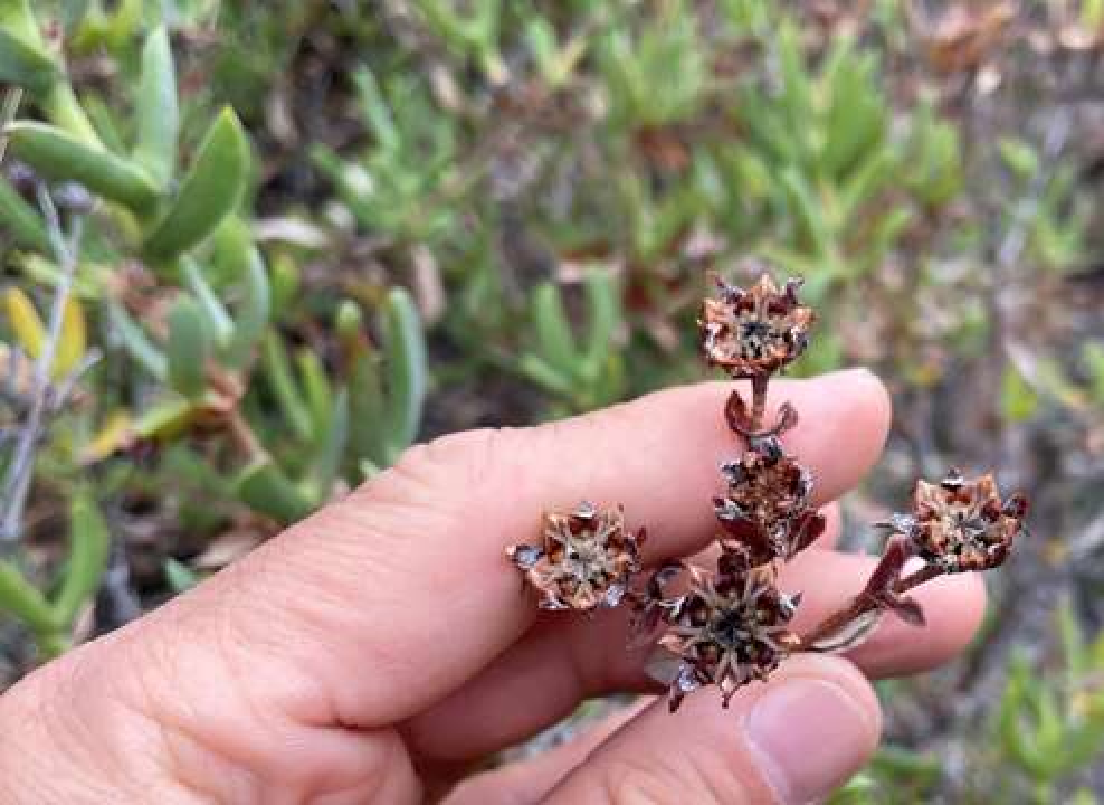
how wide the woody stem at [865, 607] is? Answer in centimeters.
approximately 0.2 cm
Would the dried inflorescence at [760, 531] go between two walls 3 cm apart?
no
From the camera, how far is the brown seed capsule at [727, 631]? Answer in centimeters.
approximately 22.0 cm
I want to know how far the dried inflorescence at [760, 531] is from the camera. Answer in centimeters.
approximately 22.1 cm
Determine whether the brown seed capsule at [727, 631] is narrower than 3 cm.
yes
What is the distance between the dried inflorescence at [760, 531] and the woody stem at [865, 607], measured point to point? Answer in centimeters.
approximately 1.7 cm
